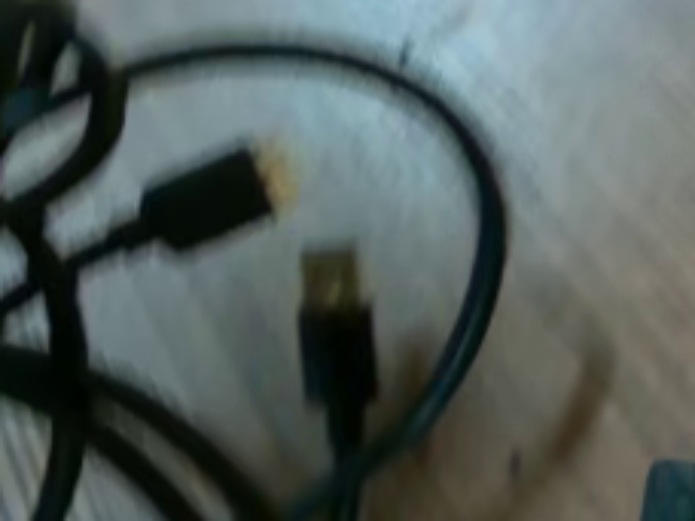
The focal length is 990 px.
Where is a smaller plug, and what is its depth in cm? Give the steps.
Position in the image: (333, 315)
Opposite edges: (328, 251), (347, 451)
Size in the image = sqrt((347 - 328)^2 + (451 - 251)^2) = 201 px
True size: about 4.2 cm
Depth = focal length * true size / size in the image = 990 * 4.2 / 201 = 20.7 cm
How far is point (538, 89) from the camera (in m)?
0.221
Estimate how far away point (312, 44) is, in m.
0.248
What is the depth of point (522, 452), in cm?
19.6
